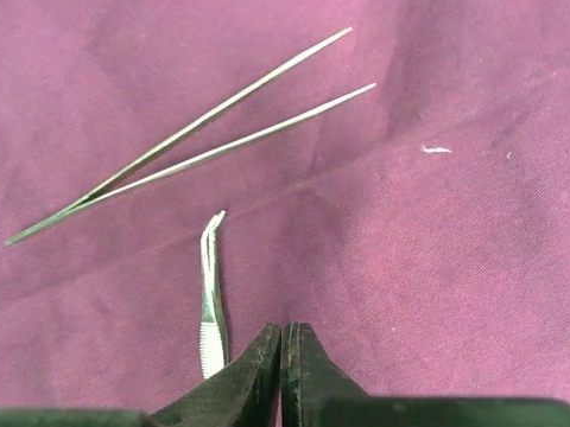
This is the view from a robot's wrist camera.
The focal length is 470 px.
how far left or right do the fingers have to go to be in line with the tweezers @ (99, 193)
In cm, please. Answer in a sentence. Lining my fingers up with the tweezers @ (99, 193) takes a sideways move of 6.2 centimetres left.
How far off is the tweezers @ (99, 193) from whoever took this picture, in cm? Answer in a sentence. The distance between the lens and the tweezers @ (99, 193) is 15.7 centimetres.
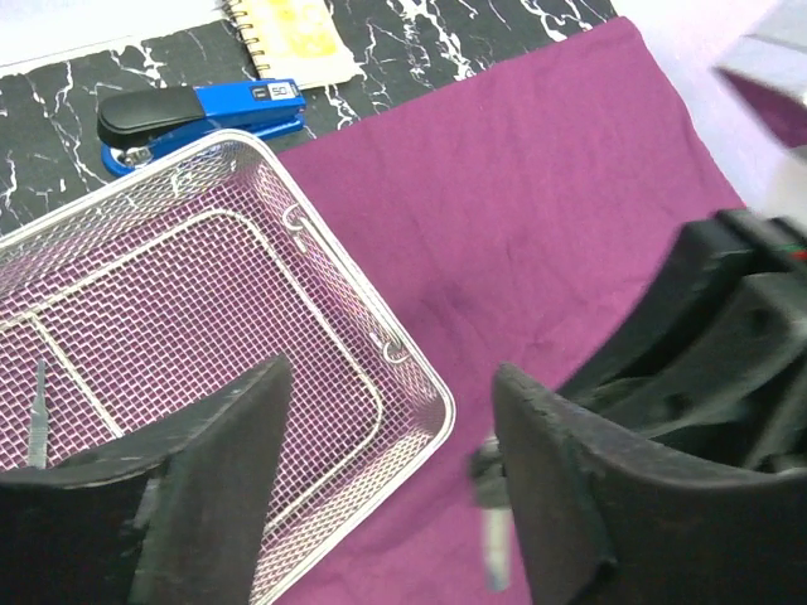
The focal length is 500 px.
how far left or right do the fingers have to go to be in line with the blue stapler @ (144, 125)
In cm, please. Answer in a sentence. Lining my fingers up with the blue stapler @ (144, 125) takes a sideways move of 16.0 centimetres left.
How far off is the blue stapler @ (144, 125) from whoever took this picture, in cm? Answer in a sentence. The distance between the lens and the blue stapler @ (144, 125) is 31.4 centimetres.
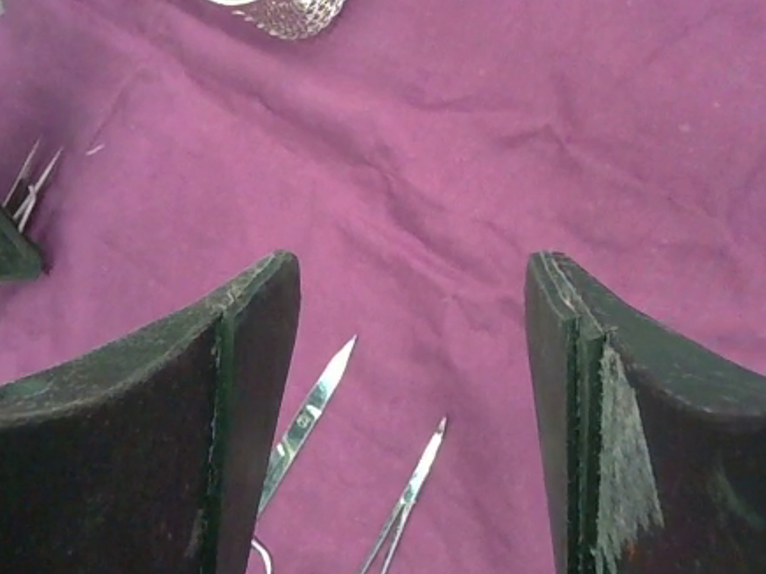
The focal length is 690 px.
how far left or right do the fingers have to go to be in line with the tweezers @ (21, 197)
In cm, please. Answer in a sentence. Lining my fingers up with the tweezers @ (21, 197) takes a sideways move of 23.5 centimetres left.
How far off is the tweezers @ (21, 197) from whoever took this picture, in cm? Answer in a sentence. The distance between the lens and the tweezers @ (21, 197) is 39.5 centimetres.
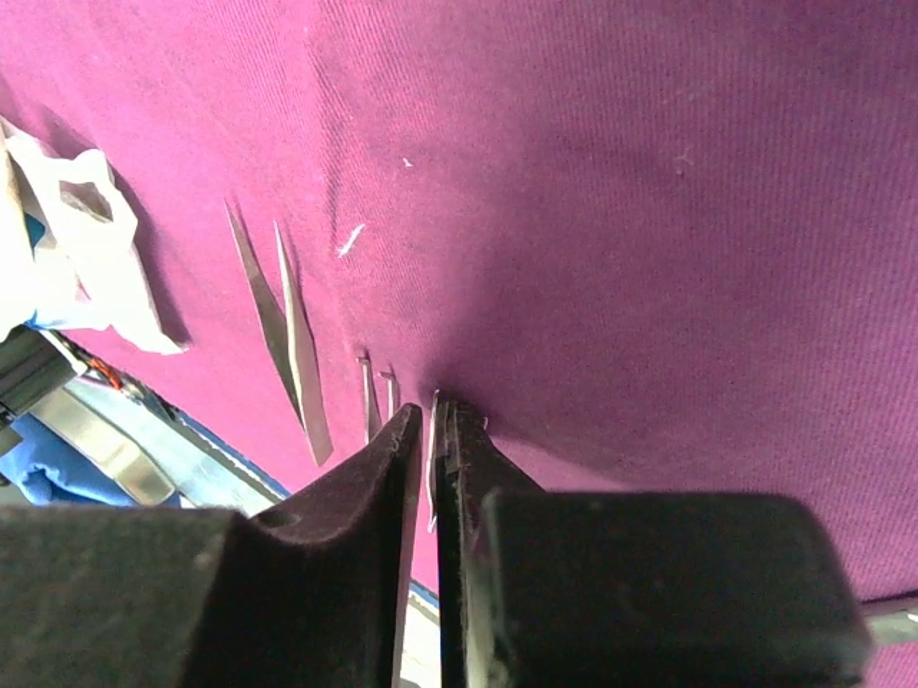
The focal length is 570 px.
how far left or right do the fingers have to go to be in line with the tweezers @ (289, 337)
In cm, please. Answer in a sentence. Lining my fingers up with the tweezers @ (289, 337) takes a sideways move of 4.3 centimetres left.
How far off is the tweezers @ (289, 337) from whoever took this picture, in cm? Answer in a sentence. The distance between the lens and the tweezers @ (289, 337) is 17.2 centimetres.
